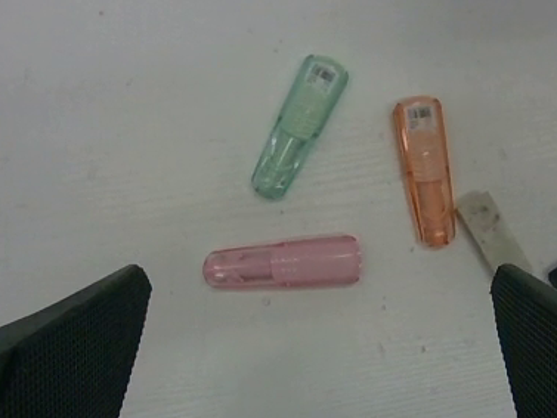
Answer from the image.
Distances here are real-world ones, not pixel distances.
Prompt: Please estimate how far point (288, 359) lies from point (528, 56).
Response: ~22.5 cm

Prompt: Work out how far point (155, 126) is from the camera's viewpoint.
Response: ~33.4 cm

Prompt: what depth is point (497, 65) at
Response: ~32.9 cm

Prompt: Range to point (528, 56)?
Response: ~32.9 cm

Prompt: What's the z-distance of point (21, 112) from the camera?
Response: ~33.8 cm

Prompt: Camera-to-point (288, 359) range?
Response: ~31.6 cm

Prompt: Depth estimate for point (540, 71), please.
Response: ~32.8 cm

Prompt: What depth would a depth sensor at the camera report for point (401, 231)?
Response: ~32.1 cm

